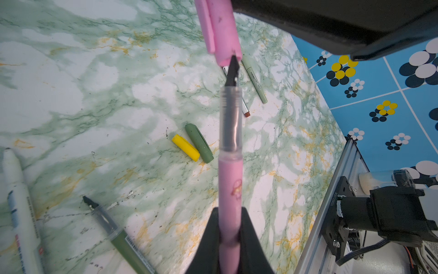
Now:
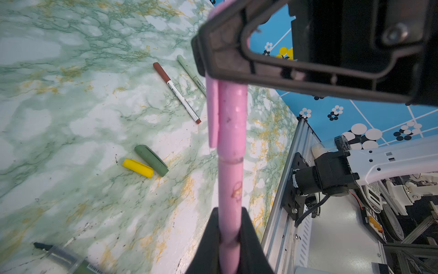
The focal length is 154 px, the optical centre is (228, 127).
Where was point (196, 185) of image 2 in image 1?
hidden
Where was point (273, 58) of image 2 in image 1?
moved
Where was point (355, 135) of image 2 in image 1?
[420, 175]
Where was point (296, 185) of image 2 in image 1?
[341, 215]
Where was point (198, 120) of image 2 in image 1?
[247, 114]
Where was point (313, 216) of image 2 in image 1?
[355, 258]
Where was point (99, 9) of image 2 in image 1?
out of view
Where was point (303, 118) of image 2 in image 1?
[352, 140]
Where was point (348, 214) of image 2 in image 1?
[395, 267]
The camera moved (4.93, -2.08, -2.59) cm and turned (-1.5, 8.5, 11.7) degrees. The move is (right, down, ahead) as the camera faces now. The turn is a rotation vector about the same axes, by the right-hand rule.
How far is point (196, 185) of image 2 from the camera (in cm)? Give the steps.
Match in image 1: hidden, so can't triangulate
Estimated depth ≈ 26.6 cm
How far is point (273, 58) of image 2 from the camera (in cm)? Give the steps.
Match in image 1: it moved, so can't triangulate
Estimated depth ≈ 5.2 cm
